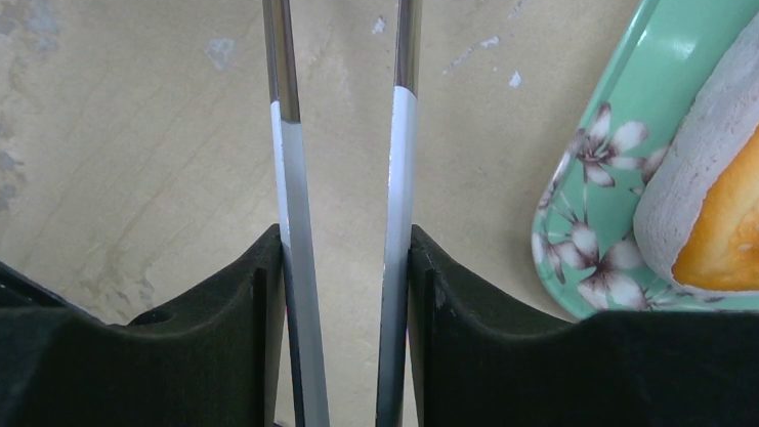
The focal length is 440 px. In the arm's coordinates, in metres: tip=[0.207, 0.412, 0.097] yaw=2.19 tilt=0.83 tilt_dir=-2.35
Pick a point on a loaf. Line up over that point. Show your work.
Loaf: pixel (706, 211)
Where the gripper would land: (379, 204)
Offset right in the image ≈ 0.129 m
Offset up in the image ≈ 0.004 m
Image right, in the arm's axes = (cos(yaw), sin(yaw)) = (cos(2.19), sin(2.19)) = (-0.580, 0.814)
Image up, in the arm's axes = (-sin(yaw), cos(yaw)) = (-0.814, -0.580)
Move = offset right · image right + offset up · image up = 0.129 · (-0.580, 0.814) + 0.004 · (-0.814, -0.580) = (-0.078, 0.103) m
Target = tip + move = (0.207, 0.412) + (-0.078, 0.103) = (0.129, 0.515) m
Distance to move = √((-0.078)² + 0.103²) = 0.129 m
Lined up before moving (within 0.02 m)? 0.129 ≥ 0.02, so no
